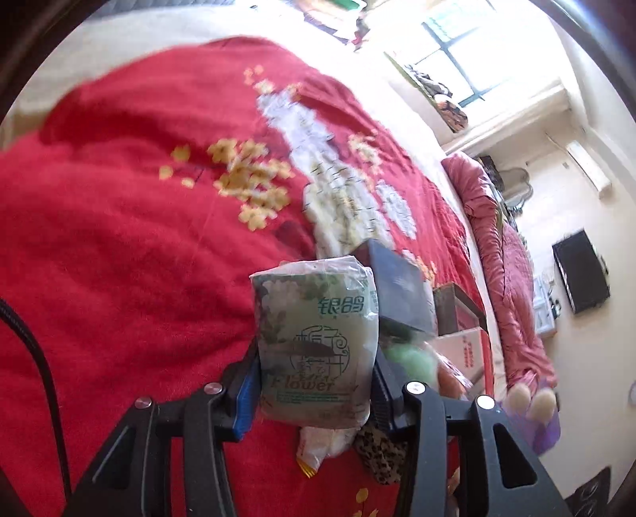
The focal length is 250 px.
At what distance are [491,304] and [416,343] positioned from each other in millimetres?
825

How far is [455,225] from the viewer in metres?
0.646

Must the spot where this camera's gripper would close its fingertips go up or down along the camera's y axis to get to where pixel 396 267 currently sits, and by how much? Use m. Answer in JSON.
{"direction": "up", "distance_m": 0.044}

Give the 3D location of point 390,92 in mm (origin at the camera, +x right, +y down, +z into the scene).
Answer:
(439, -1081, 1070)

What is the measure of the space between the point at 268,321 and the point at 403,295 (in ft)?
0.394

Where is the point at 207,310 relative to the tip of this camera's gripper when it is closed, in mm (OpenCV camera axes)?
(-66, -15, 8)

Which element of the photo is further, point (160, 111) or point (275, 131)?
point (275, 131)

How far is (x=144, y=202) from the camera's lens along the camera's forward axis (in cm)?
12.2

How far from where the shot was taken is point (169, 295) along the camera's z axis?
12.4 centimetres

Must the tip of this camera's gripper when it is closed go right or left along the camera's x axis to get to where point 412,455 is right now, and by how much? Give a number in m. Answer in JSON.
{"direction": "right", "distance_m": 0.025}

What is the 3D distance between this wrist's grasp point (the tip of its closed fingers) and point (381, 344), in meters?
0.062

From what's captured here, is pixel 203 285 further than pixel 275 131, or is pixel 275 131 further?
pixel 275 131

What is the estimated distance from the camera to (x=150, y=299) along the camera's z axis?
114mm

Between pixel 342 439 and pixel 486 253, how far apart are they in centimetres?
99.0

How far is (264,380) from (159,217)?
11.7cm

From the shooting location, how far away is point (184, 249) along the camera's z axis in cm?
13.6

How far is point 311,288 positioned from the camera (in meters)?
0.095

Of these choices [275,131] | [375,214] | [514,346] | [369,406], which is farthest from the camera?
[514,346]

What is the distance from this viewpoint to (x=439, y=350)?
0.251m

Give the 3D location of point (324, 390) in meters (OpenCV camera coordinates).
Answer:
(0.004, 0.046, 0.093)

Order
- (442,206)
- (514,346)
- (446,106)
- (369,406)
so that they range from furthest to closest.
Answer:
(446,106) → (514,346) → (442,206) → (369,406)

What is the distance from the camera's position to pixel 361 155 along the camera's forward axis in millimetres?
376

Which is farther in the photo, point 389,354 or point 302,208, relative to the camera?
point 302,208

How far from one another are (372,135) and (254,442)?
0.521 meters

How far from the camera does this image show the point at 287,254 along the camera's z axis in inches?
7.92

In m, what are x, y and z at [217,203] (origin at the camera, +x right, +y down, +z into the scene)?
(-0.074, -0.056, 0.168)

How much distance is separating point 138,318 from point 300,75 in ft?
1.547
